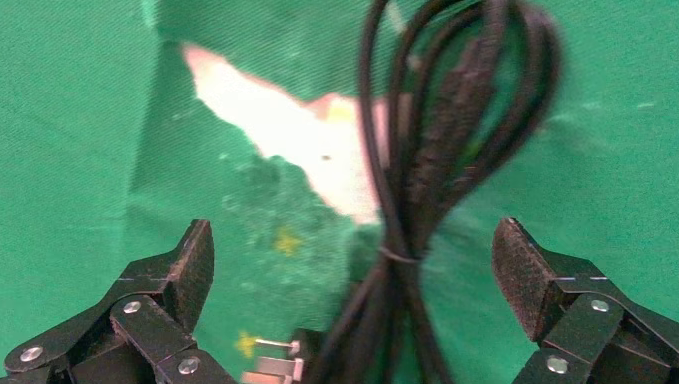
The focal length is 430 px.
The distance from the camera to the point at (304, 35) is 0.18 m.
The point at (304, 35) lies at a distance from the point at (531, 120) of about 0.10 m.
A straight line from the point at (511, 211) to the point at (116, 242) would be 0.19 m long.
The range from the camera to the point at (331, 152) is 0.19 m.
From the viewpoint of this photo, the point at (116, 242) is 0.22 m away.
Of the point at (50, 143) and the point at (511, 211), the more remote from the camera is the point at (50, 143).
